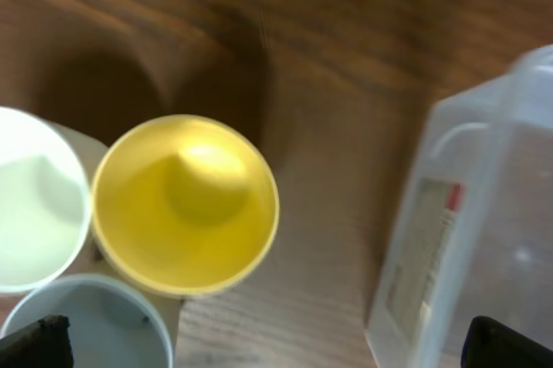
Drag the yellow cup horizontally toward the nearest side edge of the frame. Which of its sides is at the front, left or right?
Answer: Left.
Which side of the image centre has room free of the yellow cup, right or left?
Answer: Right.
